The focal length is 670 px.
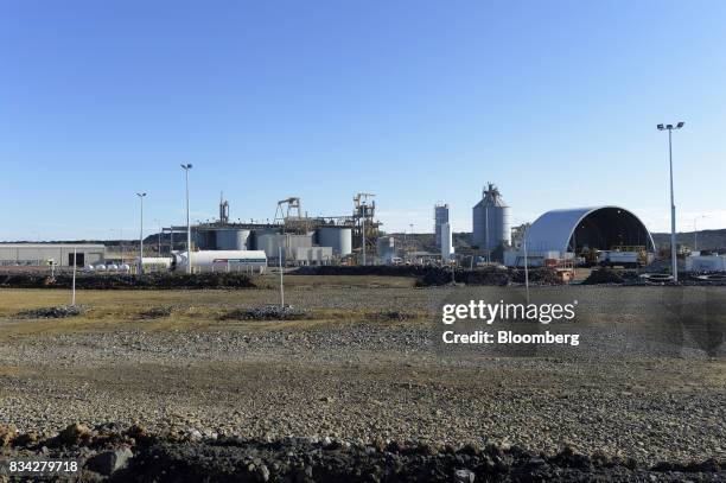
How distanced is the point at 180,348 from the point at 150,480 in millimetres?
11825

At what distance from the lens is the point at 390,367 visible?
559 inches

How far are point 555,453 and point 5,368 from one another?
42.1 ft

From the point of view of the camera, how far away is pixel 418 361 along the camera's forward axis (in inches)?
589

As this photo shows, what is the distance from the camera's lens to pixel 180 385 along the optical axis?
12.7m

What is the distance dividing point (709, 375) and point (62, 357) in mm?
14657

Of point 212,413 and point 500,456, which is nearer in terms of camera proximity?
point 500,456

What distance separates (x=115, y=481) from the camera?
262 inches

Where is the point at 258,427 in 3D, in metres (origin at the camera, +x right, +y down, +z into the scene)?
(-1.46, 2.60, 9.38)

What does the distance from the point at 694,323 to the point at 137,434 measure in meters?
15.5

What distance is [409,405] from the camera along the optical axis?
10.6m

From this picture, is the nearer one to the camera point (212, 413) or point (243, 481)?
point (243, 481)

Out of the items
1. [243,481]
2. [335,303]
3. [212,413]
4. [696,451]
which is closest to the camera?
[243,481]

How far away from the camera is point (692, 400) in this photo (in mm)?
10695

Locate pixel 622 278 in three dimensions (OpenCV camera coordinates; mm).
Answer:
(17242, 2446, 44781)

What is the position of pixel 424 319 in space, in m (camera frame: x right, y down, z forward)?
(2.04, 2.61, 22.48)

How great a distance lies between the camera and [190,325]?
23000mm

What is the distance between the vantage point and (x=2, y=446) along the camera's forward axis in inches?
310

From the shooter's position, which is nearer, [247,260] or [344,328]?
[344,328]

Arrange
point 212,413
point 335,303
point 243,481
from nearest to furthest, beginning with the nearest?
1. point 243,481
2. point 212,413
3. point 335,303

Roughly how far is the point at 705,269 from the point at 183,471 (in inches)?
2174

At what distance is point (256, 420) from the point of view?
9.80 meters

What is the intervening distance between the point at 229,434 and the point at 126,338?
12847 mm
